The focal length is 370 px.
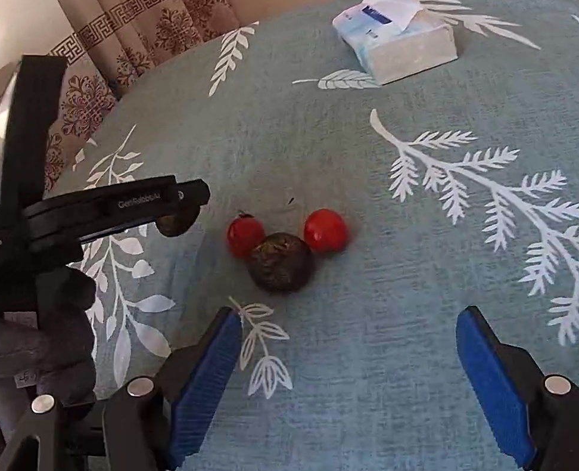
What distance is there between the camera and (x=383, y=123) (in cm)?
28.2

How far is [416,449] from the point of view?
13.9 centimetres

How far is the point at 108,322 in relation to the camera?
0.271 meters

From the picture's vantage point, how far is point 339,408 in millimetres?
168

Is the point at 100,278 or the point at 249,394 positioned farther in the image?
the point at 100,278

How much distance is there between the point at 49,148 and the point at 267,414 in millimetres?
634

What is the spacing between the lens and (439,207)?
0.704ft

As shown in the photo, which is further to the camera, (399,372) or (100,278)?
(100,278)

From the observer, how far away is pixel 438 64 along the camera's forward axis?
30.5 centimetres

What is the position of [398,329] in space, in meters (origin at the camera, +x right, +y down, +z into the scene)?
(0.056, 0.050, 0.181)

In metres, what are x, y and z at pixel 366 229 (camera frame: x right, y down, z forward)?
(0.049, -0.003, 0.228)

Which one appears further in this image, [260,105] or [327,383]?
[260,105]

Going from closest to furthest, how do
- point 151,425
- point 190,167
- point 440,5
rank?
point 151,425 < point 190,167 < point 440,5

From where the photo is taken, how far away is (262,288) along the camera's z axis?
22.4 cm

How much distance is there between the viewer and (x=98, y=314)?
0.282 metres

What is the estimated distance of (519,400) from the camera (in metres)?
0.065

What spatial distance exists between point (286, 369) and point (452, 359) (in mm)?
88

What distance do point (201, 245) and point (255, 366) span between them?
0.115m

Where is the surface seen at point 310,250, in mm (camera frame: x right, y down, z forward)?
(12, 9, 223)

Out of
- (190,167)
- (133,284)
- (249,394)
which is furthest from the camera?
(190,167)

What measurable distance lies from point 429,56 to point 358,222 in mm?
192

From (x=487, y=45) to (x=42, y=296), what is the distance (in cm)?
42.0

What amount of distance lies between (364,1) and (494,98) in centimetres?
20.7
